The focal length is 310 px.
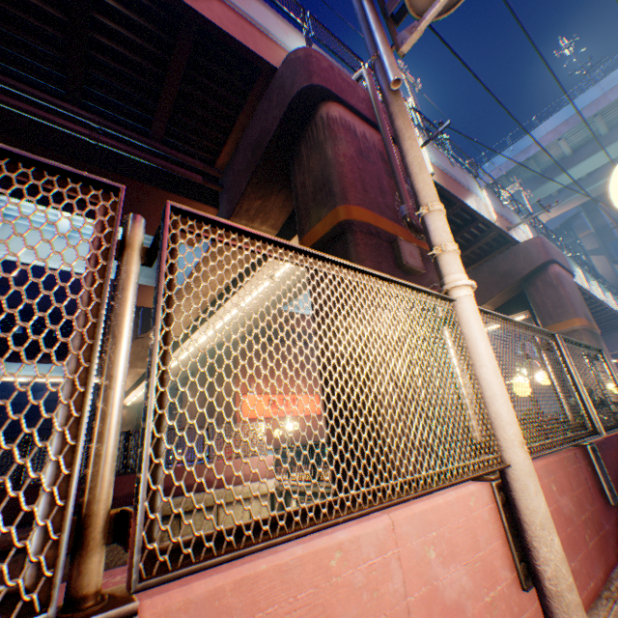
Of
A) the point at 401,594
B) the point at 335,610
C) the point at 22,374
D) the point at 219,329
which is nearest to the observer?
the point at 335,610

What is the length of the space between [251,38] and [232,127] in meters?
2.06

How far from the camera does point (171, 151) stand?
8.30 metres

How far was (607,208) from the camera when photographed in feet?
134

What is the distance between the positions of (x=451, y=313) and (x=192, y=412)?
1139 inches

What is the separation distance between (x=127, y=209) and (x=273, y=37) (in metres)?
5.80

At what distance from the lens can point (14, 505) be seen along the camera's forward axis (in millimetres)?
7887

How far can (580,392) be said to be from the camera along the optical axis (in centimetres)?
350

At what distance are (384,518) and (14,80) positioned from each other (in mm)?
10603

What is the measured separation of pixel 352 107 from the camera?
6.79m

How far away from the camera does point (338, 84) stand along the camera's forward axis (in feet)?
22.3

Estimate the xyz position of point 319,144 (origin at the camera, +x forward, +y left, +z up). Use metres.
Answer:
(6.21, -0.20, 3.31)

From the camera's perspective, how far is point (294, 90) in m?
6.34

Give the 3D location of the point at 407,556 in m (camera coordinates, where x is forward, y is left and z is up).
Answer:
(1.48, -0.47, -1.18)

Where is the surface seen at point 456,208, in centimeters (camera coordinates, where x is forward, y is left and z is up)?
(1242, -592, 406)

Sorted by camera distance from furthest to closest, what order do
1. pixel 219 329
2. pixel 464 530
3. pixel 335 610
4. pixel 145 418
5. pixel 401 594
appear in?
pixel 219 329 → pixel 464 530 → pixel 401 594 → pixel 335 610 → pixel 145 418

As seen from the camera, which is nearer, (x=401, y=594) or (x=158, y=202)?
(x=401, y=594)

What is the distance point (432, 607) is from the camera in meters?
1.45

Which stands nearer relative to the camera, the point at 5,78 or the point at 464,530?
the point at 464,530

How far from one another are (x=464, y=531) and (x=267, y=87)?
8.94 m

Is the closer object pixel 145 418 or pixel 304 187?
pixel 145 418

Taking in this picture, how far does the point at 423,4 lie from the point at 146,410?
4755 mm

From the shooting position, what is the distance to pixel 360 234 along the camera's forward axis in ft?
17.4
